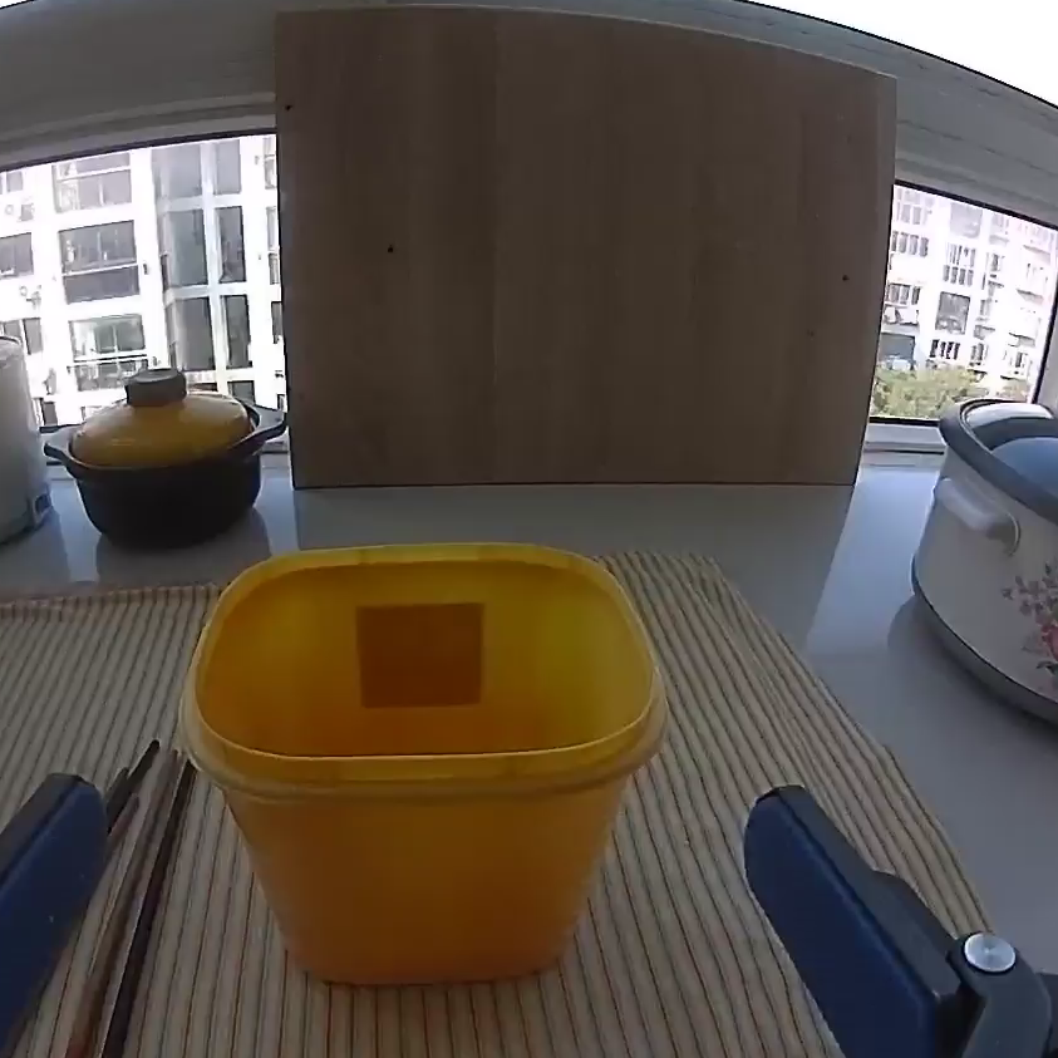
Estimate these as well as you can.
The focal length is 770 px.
Q1. Planning a pinch grasp on the yellow plastic container at (423, 733): how wide is it? Reply in plain English.
A1. The breadth of the yellow plastic container at (423, 733) is about 121 mm.

Q2. hey which is further back, the wooden board at (570, 246) or the yellow plastic container at (423, 733)
Reply in plain English.
A2. Checking the wooden board at (570, 246) against the yellow plastic container at (423, 733), the farther from the camera turns out to be the wooden board.

Q3. What is the true 3D distance from the yellow plastic container at (423, 733) to the yellow lid at (165, 422)? Reply in plain English.
A3. distance from the yellow plastic container at (423, 733) to the yellow lid at (165, 422) is roughly 350 mm

Q4. Checking: how far is the yellow lid at (165, 422) from my camera right now? Reply in plain English.
A4. In camera coordinates, the yellow lid at (165, 422) has a depth of 555 mm.

